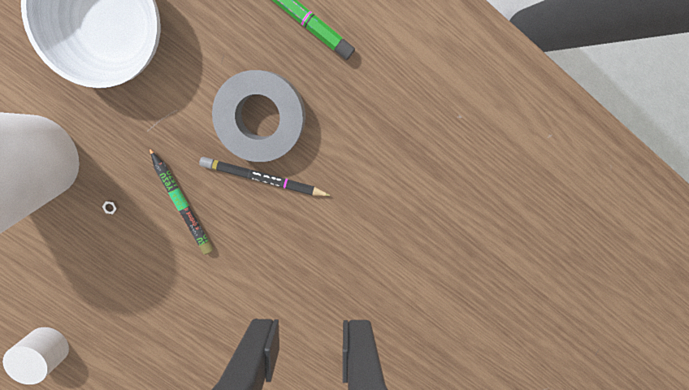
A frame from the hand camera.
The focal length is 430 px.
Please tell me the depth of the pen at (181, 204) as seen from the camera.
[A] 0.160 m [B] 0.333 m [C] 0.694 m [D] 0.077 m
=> [B] 0.333 m
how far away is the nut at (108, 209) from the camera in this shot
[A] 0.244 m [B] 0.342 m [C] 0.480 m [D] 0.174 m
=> [B] 0.342 m
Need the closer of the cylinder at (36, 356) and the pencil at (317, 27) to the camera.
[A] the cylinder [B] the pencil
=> [B] the pencil
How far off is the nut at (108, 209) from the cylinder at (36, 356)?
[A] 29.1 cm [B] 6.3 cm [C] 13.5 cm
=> [C] 13.5 cm
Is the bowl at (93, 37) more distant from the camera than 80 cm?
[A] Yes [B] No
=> [B] No
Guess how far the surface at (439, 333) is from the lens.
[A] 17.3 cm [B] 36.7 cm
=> [B] 36.7 cm
